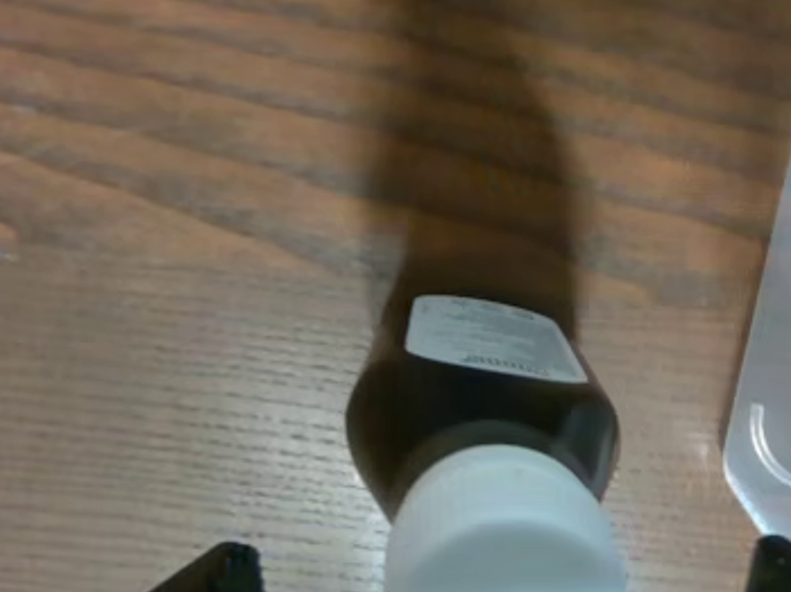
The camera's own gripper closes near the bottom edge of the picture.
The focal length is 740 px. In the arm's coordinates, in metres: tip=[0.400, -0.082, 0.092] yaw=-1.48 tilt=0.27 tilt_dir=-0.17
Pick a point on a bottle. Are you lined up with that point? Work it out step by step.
Bottle: pixel (477, 416)
Where the gripper would land: (479, 576)
Error right in the image ≈ 0.001 m
Error up in the image ≈ 0.012 m
Image right, in the arm's axes = (cos(yaw), sin(yaw)) = (cos(-1.48), sin(-1.48)) = (0.091, -0.996)
Image up, in the arm's axes = (-sin(yaw), cos(yaw)) = (0.996, 0.091)
Move = error right × image right + error up × image up = 0.001 × (0.091, -0.996) + 0.012 × (0.996, 0.091) = (0.012, 0.000) m
New position = tip + move = (0.400, -0.082) + (0.012, 0.000) = (0.412, -0.082) m
Distance to move = √(0.012² + 0.000²) = 0.012 m
Lined up (within 0.02 m)? 0.012 < 0.02, so yes
